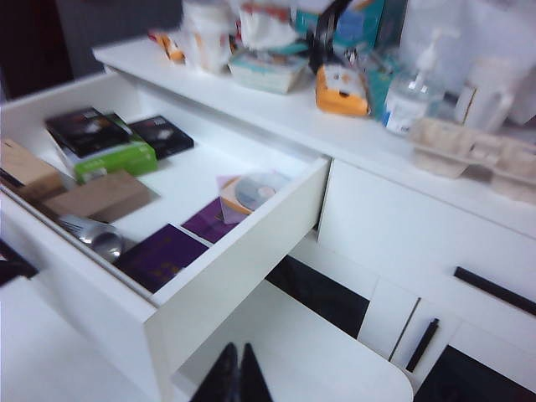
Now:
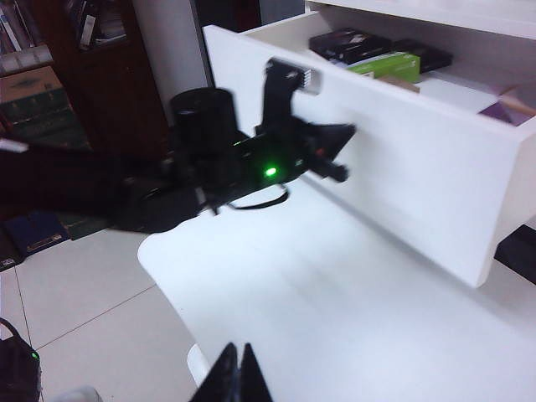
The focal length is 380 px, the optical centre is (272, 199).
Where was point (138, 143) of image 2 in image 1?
out of view
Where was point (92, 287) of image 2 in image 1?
out of view
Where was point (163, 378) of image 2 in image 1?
out of view
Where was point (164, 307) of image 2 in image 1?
out of view
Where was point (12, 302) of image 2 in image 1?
out of view
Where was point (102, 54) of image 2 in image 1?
out of view
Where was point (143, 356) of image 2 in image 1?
out of view
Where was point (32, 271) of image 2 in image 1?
out of view
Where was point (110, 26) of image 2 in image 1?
out of view
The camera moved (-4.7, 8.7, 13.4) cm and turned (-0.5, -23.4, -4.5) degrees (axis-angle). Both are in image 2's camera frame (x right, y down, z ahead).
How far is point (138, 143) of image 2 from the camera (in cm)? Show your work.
Match in image 1: out of view, so can't triangulate
Depth ≈ 242.7 cm
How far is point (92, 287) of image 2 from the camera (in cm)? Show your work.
Match in image 1: out of view, so can't triangulate
Depth ≈ 174.5 cm
